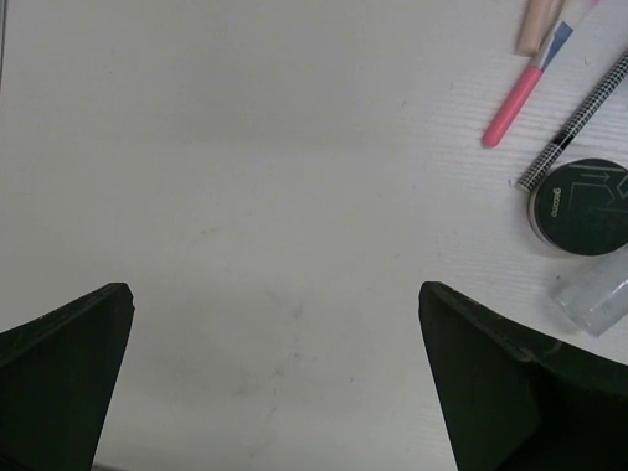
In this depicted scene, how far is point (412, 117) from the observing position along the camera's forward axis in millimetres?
353

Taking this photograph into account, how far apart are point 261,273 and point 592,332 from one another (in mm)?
229

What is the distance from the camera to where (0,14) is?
1.318ft

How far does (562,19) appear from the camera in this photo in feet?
1.095

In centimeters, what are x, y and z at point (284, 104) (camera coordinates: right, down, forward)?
(-2.2, -9.8, 36.6)

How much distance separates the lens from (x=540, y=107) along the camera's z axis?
13.40 inches

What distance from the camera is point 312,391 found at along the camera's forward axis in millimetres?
372

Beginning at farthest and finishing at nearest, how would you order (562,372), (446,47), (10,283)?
(10,283) > (446,47) > (562,372)

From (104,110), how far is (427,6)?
0.261 meters

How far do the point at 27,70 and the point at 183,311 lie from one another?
244mm

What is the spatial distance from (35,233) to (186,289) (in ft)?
0.475

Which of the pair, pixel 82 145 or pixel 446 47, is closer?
pixel 446 47

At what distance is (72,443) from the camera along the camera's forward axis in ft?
0.359

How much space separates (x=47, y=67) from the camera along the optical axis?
393 millimetres

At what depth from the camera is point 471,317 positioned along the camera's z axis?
11.0 cm

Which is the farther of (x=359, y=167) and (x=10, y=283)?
(x=10, y=283)

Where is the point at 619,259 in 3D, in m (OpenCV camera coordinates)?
(0.193, 0.015, 0.314)

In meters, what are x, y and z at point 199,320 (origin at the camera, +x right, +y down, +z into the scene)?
(-0.092, 0.068, 0.383)

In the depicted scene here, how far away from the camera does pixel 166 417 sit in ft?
1.283

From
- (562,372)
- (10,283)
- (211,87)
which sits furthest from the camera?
(10,283)

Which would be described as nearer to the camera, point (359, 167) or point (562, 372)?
point (562, 372)

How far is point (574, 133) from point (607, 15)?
82mm

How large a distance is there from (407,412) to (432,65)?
0.253 m
